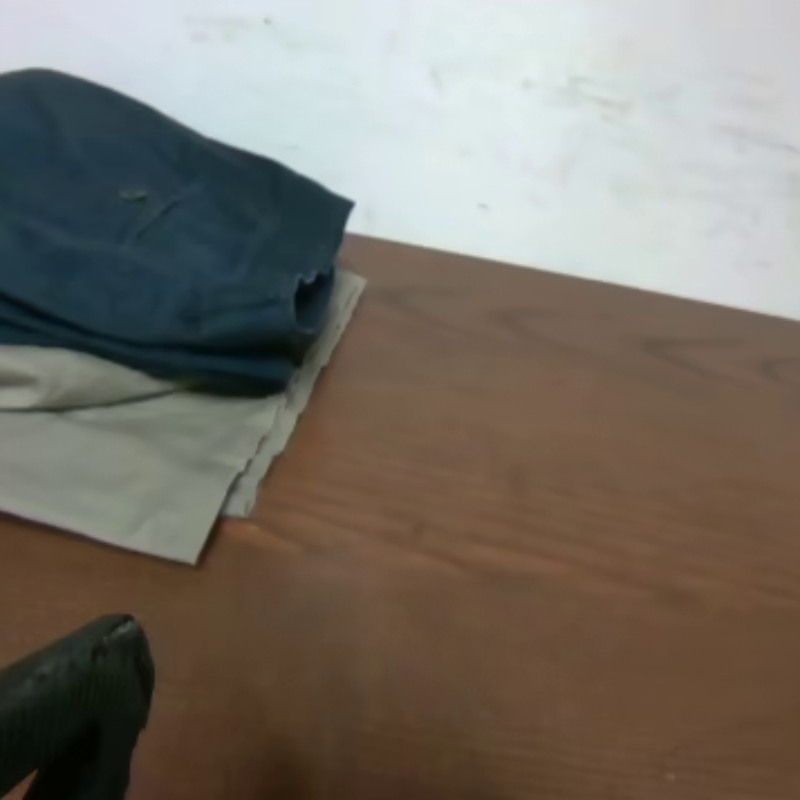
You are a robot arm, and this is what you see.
Estimate the sideways and vertical offset of the dark fabric seen at (10, 214) from the gripper's line of sight. (in centimetres)
Answer:
22.2 left; 0.4 up
Depth of the dark fabric seen at (10, 214) from the viewer (centimetres)?
Answer:
32.5
